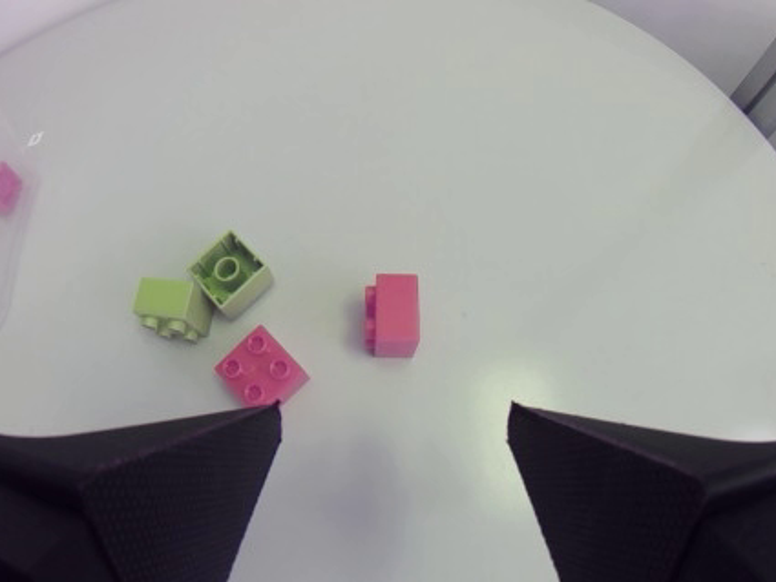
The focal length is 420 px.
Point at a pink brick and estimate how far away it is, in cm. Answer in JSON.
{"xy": [263, 376], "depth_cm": 17.9}
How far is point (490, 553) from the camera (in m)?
0.175
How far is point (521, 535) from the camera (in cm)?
17.9
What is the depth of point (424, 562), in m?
0.172
